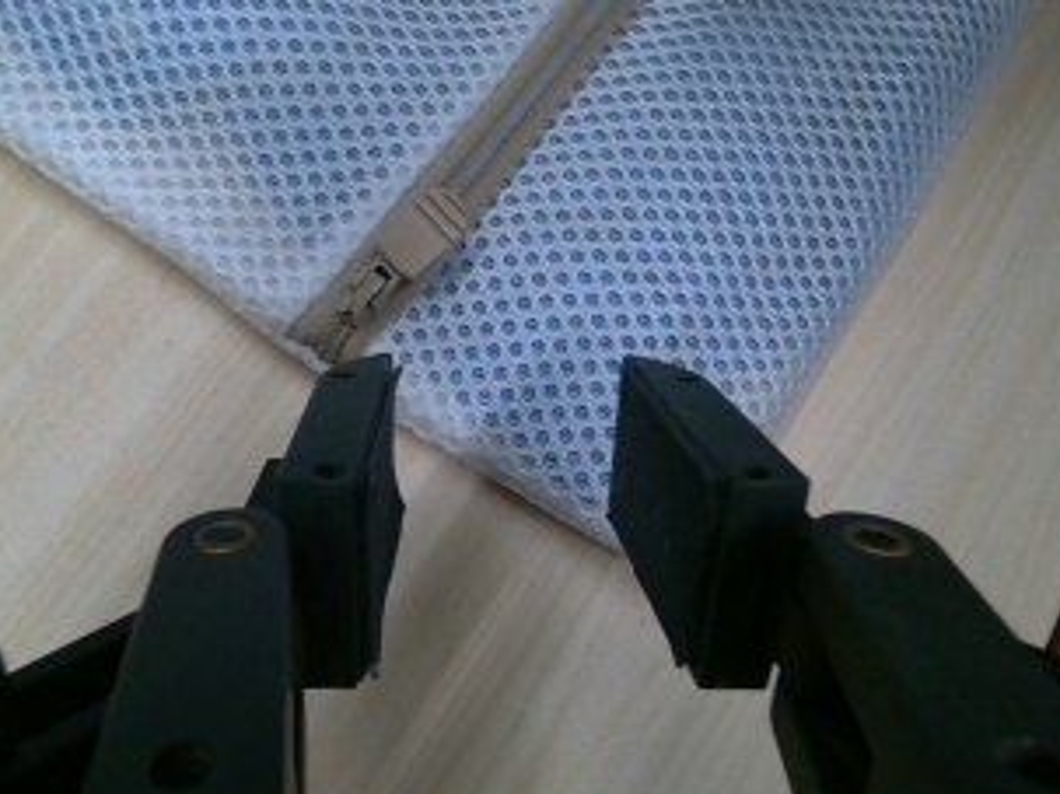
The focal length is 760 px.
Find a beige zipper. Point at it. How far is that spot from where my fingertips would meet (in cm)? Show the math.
Where the fingertips would meet: pixel (522, 433), depth ≈ 11.2 cm
Beige zipper: pixel (432, 218), depth ≈ 14.7 cm
Forward = object depth − fingertip depth = 14.7 − 11.2 = 3.5 cm
Right of the fingertips ≈ -1.4 cm
Down from the fingertips ≈ -4.1 cm
Total distance = √(forward² + right² + down²) = √(3.5² + (-1.4)² + (-4.1)²) = 5.6 cm
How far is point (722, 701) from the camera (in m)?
0.141
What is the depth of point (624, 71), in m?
0.163
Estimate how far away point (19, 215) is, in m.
0.154
